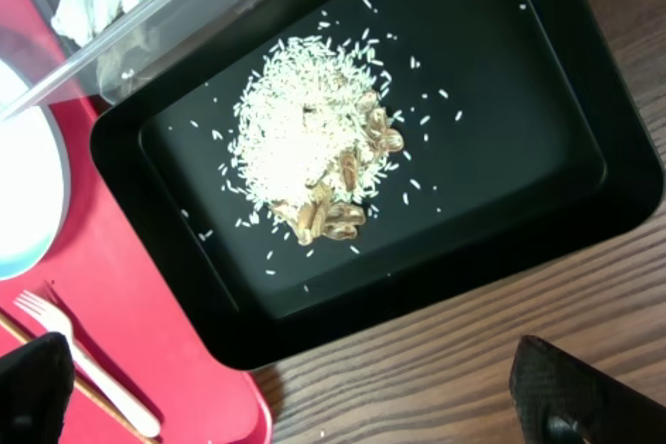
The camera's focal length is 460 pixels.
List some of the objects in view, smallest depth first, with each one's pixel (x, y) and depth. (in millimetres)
1. brown nut: [368, 101]; 269 mm
2. brown nut: [376, 125]; 270 mm
3. brown nut: [393, 142]; 271 mm
4. brown nut: [348, 163]; 276 mm
5. white rice pile: [296, 119]; 278 mm
6. brown nut: [317, 226]; 282 mm
7. brown nut: [321, 193]; 285 mm
8. brown nut: [345, 214]; 290 mm
9. brown nut: [306, 214]; 291 mm
10. brown nut: [335, 232]; 294 mm
11. white plastic fork: [40, 308]; 371 mm

